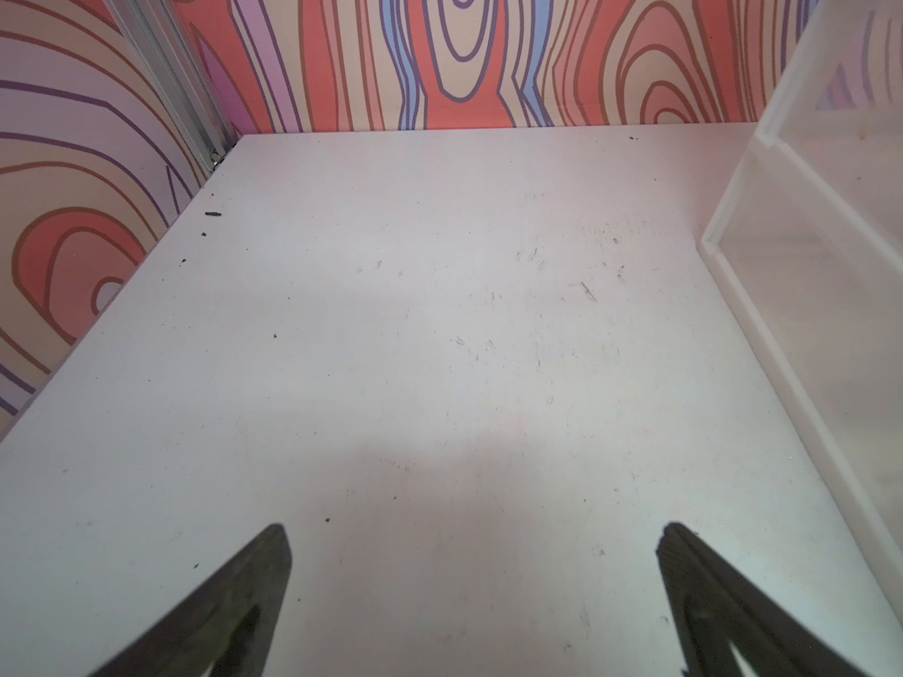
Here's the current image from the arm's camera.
> What left/right and up/down correction puts the white organizer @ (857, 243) dead ahead of the jaws? Report lengths in cm.
Right by 15.0 cm and up by 5.0 cm
> How far must I push the gripper forward so the fingertips line up with the white organizer? Report lengths in cm.
Roughly 8.5 cm
